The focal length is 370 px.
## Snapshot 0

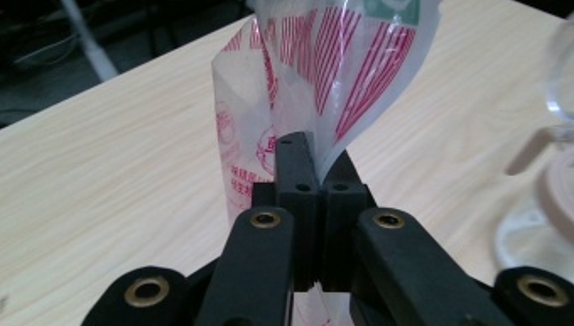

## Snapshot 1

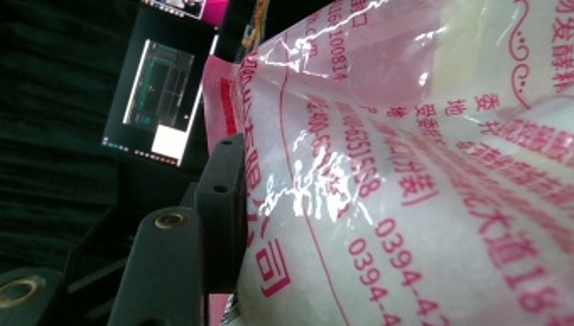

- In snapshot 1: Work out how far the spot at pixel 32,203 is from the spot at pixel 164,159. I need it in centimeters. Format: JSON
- {"answer_cm": 81.5}
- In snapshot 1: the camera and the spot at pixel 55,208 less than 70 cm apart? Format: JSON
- {"answer": false}
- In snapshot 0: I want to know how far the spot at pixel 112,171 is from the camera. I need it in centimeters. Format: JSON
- {"answer_cm": 36.5}
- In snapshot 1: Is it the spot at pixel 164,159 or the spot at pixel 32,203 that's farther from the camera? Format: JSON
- {"answer": "spot at pixel 32,203"}
